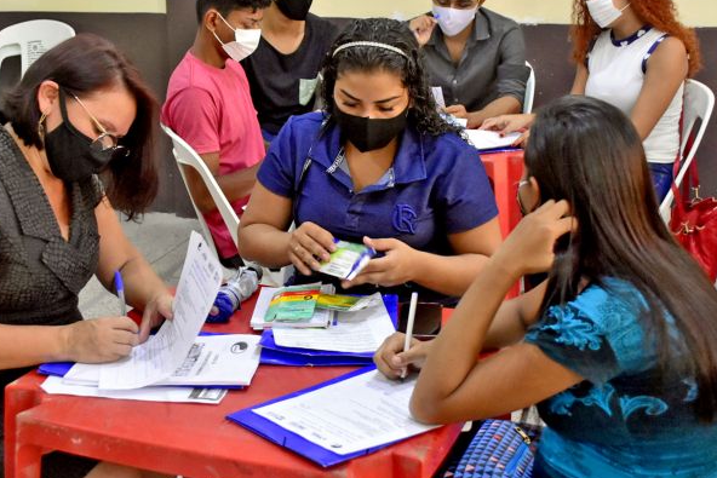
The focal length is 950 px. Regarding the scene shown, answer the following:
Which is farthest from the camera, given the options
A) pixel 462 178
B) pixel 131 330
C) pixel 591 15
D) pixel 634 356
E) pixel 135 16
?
pixel 135 16

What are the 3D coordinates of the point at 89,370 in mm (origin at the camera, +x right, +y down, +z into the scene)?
(-474, 232, 1644)

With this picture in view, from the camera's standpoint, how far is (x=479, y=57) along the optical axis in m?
3.89

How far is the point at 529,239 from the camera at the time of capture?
4.90 ft

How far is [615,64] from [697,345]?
8.06ft

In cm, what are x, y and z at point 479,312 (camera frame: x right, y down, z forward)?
(19, 12, 153)

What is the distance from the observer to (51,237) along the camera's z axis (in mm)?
1835

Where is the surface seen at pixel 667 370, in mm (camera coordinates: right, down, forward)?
(458, 196, 1427)

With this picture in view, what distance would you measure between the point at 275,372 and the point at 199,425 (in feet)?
0.78

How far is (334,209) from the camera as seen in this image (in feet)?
7.11

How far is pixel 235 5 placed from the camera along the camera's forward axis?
3212 mm

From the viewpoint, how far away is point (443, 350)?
4.97 ft

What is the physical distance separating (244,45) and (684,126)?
1.78 metres

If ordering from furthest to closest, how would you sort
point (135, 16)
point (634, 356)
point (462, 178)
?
point (135, 16) → point (462, 178) → point (634, 356)

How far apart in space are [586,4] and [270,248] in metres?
2.08

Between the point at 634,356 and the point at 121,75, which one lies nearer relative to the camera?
the point at 634,356

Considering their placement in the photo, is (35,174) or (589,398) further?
(35,174)

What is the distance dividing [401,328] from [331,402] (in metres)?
0.36

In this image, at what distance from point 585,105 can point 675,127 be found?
230 centimetres

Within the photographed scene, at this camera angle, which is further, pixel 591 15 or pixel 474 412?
pixel 591 15

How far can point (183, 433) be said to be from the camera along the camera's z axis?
1.43m

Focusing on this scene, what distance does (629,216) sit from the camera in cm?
150

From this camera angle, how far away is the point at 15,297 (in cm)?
180
